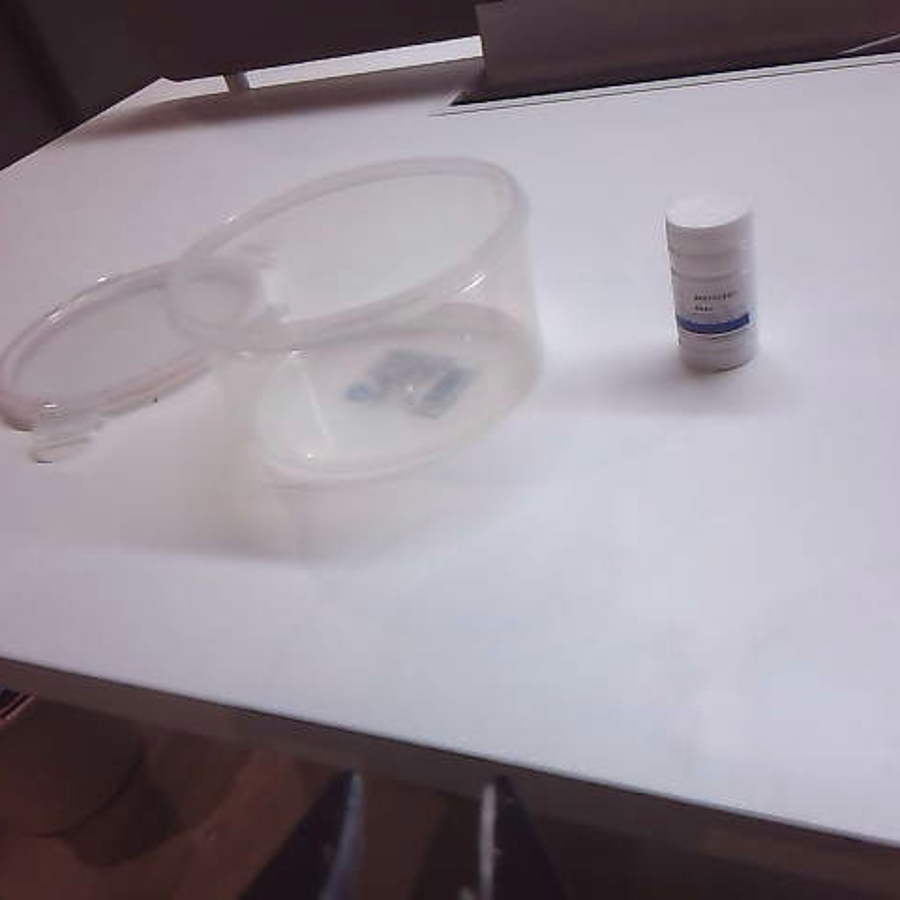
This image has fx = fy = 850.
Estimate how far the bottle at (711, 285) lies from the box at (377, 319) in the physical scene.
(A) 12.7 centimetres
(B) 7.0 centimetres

A

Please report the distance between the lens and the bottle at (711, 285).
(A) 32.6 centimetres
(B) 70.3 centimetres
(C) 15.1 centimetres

A

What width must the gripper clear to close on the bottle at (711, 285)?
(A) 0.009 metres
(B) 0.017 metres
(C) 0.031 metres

C

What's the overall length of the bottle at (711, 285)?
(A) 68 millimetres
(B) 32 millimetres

A

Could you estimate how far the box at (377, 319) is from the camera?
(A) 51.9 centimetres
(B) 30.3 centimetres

B

